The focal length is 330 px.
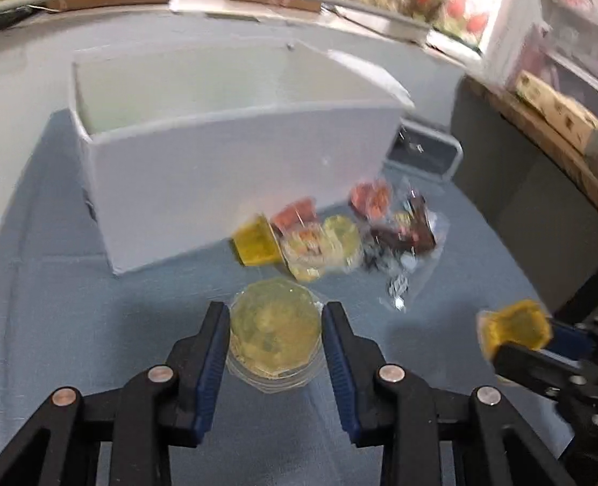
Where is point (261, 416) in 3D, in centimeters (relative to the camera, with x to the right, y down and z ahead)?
(-2.2, 11.0, 18.8)

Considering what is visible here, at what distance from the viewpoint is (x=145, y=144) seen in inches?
6.56

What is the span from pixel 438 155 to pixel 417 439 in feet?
1.40

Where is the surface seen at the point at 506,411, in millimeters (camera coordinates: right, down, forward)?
(53, 43, 64)

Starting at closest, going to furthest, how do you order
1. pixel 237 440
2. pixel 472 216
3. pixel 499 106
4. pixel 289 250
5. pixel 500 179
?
pixel 237 440, pixel 289 250, pixel 472 216, pixel 499 106, pixel 500 179

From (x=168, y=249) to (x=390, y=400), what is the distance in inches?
8.26

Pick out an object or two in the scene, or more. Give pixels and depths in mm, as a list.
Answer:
- open white box (229,154): 212 mm
- pale yellow-green jelly cup (275,329): 112 mm

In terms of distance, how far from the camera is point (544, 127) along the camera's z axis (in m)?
0.55

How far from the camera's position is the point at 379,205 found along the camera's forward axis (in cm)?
33.6

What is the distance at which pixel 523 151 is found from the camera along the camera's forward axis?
1.00 m

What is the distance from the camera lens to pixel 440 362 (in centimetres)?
24.4

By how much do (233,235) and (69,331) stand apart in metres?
0.16

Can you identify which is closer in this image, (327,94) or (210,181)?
(210,181)

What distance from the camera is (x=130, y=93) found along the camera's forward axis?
12.21 inches

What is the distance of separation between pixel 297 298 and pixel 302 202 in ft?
0.58

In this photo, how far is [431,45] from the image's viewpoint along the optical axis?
0.72m

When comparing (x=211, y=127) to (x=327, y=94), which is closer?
(x=211, y=127)

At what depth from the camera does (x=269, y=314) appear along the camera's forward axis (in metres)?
0.11
